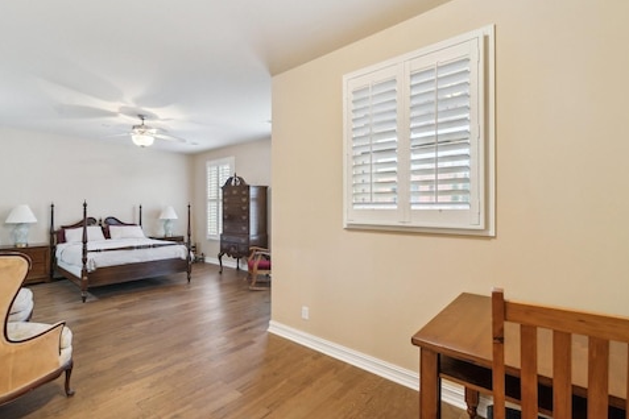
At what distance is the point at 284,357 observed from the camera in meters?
2.56

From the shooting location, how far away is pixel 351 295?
255 cm

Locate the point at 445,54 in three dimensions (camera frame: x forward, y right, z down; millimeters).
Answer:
(2091, 840, -1017)

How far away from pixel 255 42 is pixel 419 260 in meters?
2.19

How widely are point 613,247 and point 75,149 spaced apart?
7.43 meters

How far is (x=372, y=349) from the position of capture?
2.42 metres

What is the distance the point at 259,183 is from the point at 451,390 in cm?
486

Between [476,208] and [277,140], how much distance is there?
6.30ft

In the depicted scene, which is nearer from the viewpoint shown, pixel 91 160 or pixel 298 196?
pixel 298 196

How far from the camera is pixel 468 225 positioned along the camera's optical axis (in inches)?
78.5

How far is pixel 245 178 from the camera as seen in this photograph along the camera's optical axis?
249 inches

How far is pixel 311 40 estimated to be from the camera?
2.51 meters

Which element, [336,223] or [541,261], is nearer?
[541,261]

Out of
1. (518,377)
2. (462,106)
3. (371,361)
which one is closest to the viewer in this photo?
(518,377)

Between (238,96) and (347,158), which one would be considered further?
(238,96)

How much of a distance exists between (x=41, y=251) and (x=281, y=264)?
464 centimetres

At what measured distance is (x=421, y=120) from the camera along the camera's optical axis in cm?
216

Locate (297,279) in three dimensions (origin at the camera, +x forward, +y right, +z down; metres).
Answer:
(2.91, -0.19, 0.69)

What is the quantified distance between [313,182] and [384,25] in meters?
1.33

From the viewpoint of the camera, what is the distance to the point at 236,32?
7.81 ft

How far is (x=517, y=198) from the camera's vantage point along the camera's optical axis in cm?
190

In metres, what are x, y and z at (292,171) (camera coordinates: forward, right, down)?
(2.96, -0.24, -0.37)

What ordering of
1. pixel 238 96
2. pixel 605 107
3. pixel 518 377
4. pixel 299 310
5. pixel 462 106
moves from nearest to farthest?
pixel 518 377
pixel 605 107
pixel 462 106
pixel 299 310
pixel 238 96
